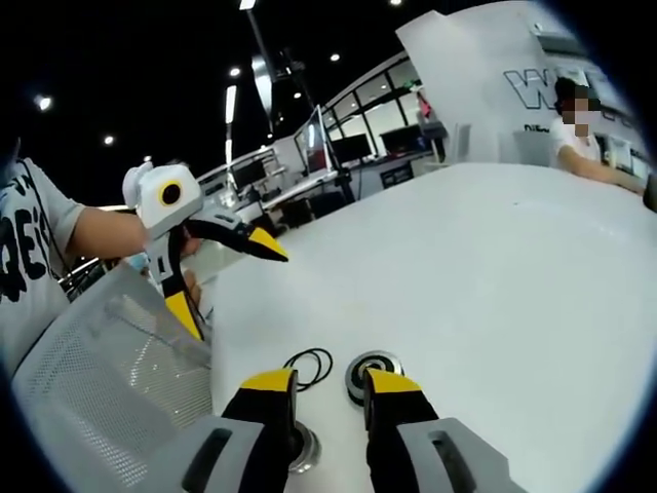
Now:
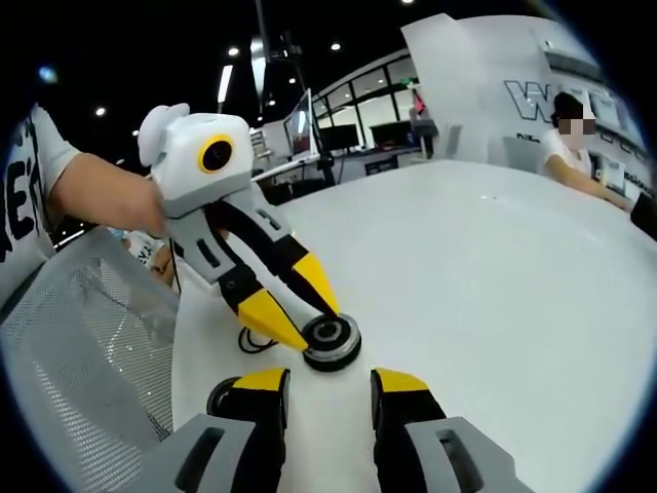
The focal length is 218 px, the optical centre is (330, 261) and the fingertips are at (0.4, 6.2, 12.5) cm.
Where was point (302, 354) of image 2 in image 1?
[346, 391]
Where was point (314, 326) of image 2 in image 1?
[359, 365]
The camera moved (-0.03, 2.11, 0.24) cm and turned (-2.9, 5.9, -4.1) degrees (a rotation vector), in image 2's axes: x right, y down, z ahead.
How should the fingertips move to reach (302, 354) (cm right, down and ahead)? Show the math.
Same point in image 1: (346, 391)
Lens distortion: too large to triangulate
Depth ≈ 14.1 cm
Right of the camera ≈ -2.0 cm
Down from the camera ≈ 6.5 cm
Offset = (right, down, depth) - fingertips = (-2.0, 6.5, 14.1) - (0.4, 6.2, 12.5) = (-2.4, 0.3, 1.6) cm
Between the fingers? no
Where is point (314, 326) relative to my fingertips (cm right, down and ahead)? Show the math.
Same point in image 1: (359, 365)
Lens distortion: too large to triangulate
Depth ≈ 14.9 cm
Right of the camera ≈ -1.1 cm
Down from the camera ≈ 4.6 cm
Offset = (right, down, depth) - fingertips = (-1.1, 4.6, 14.9) - (0.4, 6.2, 12.5) = (-1.5, -1.6, 2.4) cm
Between the fingers? no
